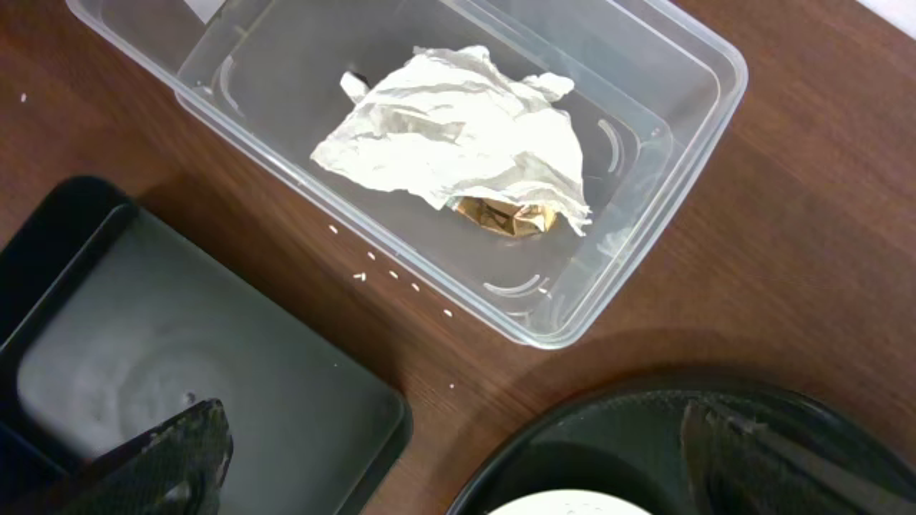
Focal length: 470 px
**Question:** Guess how far the shallow black tray located at (188, 356) is from the lens. No need to be exact. Don't use digits.
**Answer:** Twelve inches

**Question:** Does the gold wrapper scrap located at (504, 215) lie left or right of the jaws?
**Answer:** Right

**Question:** How far away along the pointing direction is the gold wrapper scrap located at (504, 215) from the gripper fingertips? No need to be exact. Don't use digits.
**Answer:** Eight inches

**Question:** What is the lateral distance, with direction, from the gripper tips to the shallow black tray located at (188, 356)? No need to be exact. Don't use digits.
**Answer:** Left by seven inches

